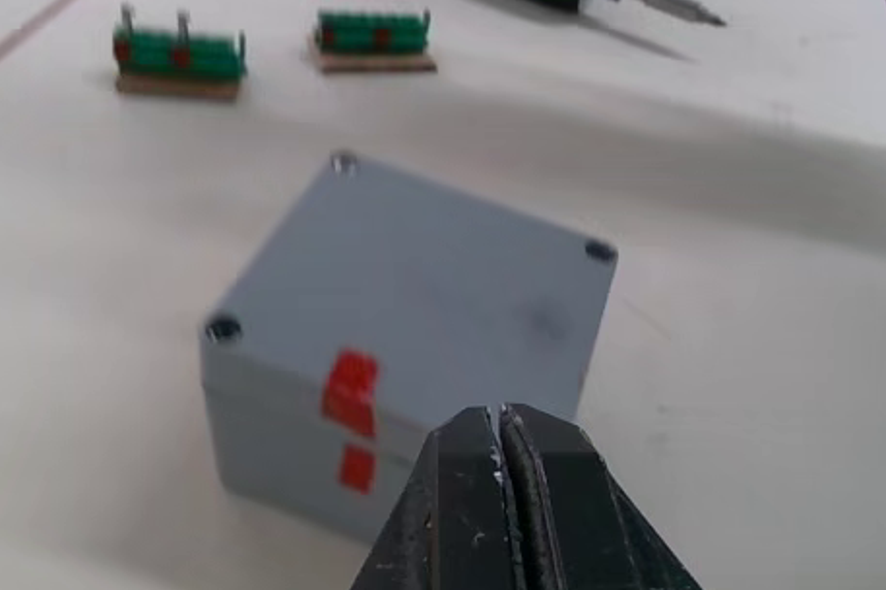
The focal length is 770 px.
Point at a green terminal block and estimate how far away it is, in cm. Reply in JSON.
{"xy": [158, 61], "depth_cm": 28.0}
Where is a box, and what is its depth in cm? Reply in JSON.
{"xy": [404, 301], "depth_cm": 16.5}
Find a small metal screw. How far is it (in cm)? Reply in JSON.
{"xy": [598, 249], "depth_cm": 18.7}
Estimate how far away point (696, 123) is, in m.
0.34
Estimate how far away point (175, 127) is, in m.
0.28
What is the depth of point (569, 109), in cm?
32.7
